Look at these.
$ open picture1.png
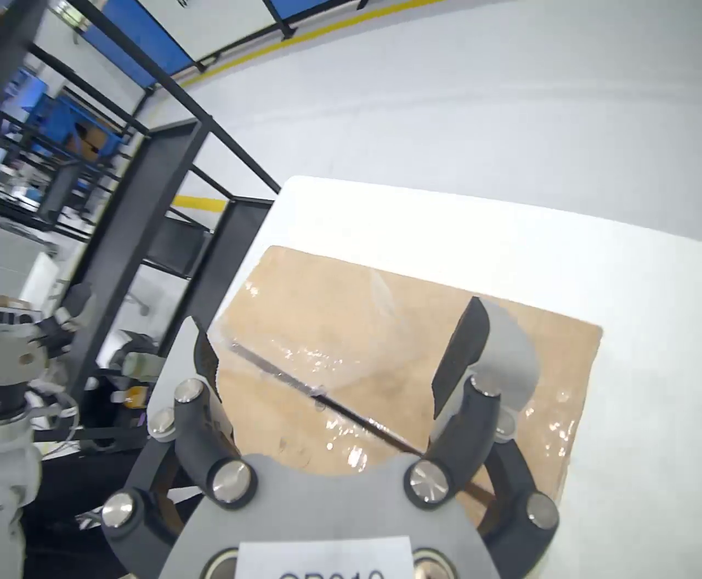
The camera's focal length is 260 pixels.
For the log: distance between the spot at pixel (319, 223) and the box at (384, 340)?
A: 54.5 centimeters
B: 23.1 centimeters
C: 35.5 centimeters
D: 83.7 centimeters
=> C
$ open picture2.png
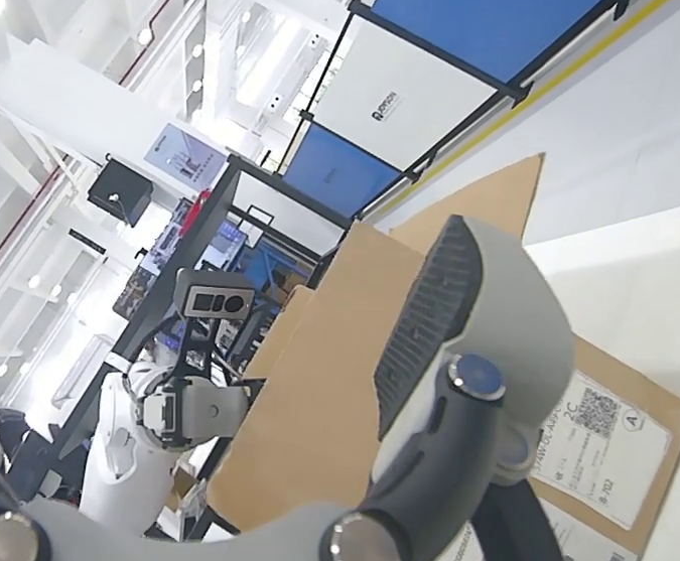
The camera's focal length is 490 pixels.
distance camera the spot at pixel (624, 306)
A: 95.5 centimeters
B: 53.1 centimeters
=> B
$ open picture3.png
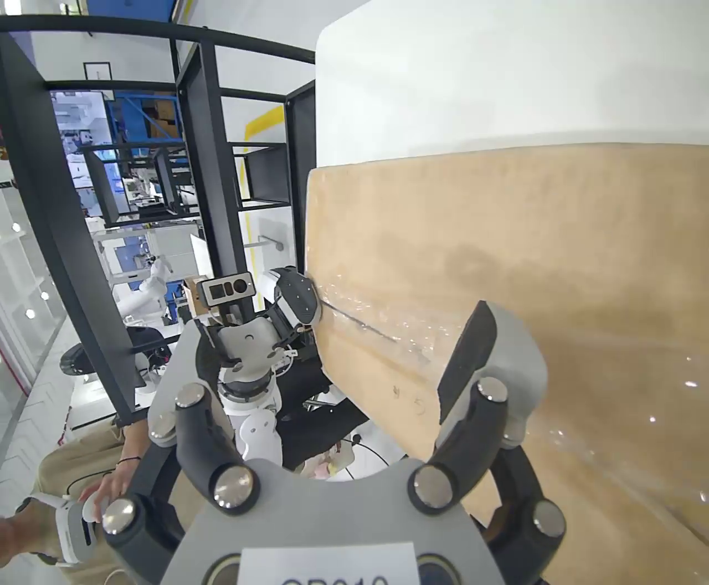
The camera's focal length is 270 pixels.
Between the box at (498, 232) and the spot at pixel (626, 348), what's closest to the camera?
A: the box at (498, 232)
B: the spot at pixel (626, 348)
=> B
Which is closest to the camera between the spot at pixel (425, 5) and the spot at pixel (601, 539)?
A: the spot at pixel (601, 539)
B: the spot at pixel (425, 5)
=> A
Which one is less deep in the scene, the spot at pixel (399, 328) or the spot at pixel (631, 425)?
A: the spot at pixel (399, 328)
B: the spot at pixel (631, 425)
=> B
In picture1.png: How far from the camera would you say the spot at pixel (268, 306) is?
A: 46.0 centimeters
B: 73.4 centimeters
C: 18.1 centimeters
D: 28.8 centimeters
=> D
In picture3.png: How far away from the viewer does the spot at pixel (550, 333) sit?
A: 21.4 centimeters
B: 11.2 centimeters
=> B
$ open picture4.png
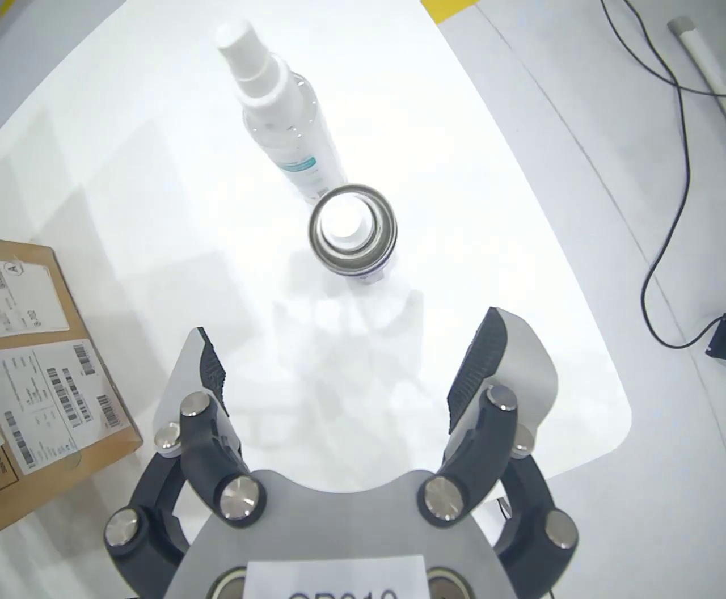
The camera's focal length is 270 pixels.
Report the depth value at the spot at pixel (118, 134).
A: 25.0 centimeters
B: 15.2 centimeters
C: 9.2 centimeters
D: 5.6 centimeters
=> A
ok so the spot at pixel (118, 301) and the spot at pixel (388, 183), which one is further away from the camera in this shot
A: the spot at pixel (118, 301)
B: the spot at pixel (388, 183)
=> A
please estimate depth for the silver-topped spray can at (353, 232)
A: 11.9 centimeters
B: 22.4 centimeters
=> A
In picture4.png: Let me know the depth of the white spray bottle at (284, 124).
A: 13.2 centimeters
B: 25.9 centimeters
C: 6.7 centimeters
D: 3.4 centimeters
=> A
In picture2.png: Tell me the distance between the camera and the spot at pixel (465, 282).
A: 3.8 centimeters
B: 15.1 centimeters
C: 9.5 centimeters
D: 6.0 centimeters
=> C
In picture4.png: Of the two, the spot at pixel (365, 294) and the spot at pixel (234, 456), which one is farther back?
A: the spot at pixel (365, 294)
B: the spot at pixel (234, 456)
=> A
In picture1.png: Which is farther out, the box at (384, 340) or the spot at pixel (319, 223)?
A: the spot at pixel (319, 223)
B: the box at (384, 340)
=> A
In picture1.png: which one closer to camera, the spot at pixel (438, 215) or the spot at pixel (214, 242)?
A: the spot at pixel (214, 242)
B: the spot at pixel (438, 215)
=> B
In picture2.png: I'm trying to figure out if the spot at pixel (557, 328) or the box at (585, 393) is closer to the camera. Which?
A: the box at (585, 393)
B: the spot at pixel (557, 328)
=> B
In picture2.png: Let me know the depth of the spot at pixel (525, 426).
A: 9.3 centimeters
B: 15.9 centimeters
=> A
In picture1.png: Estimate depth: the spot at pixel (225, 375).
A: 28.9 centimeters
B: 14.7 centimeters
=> A
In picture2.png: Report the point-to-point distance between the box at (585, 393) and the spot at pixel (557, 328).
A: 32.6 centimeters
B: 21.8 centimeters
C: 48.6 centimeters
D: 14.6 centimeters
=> A
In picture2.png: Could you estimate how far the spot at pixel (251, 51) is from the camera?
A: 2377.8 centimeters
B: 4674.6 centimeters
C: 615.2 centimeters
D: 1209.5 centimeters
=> C
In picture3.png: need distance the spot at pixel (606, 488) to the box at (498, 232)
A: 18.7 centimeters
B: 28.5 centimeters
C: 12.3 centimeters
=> C
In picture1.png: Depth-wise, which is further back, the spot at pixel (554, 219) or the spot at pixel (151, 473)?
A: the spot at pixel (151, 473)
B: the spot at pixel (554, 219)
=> B
